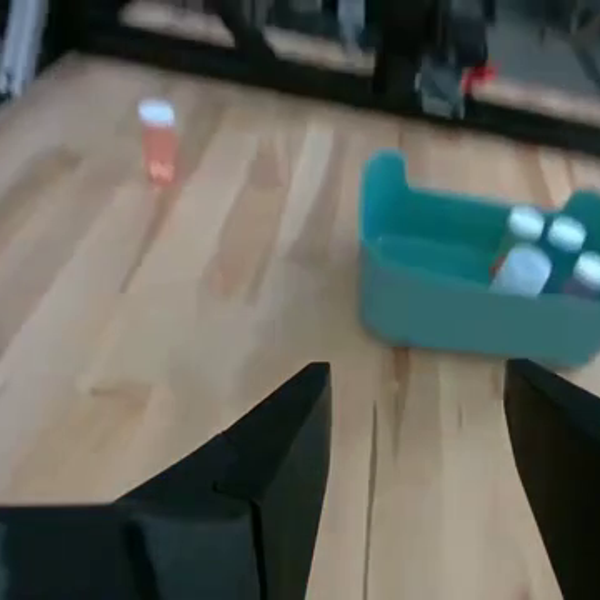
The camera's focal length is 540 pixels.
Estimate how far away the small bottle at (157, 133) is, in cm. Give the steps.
Actual size ≈ 6.9 cm
Opposite edges: (155, 98), (162, 185)
Size in pixels = √((162 − 155)² + (185 − 98)²) = 87 px
Distance = focal length × actual size / size in pixels = 540 × 6.9 / 87 = 42.8 cm
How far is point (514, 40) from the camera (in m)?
3.433
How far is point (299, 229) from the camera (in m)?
0.444
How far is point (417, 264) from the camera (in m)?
0.439
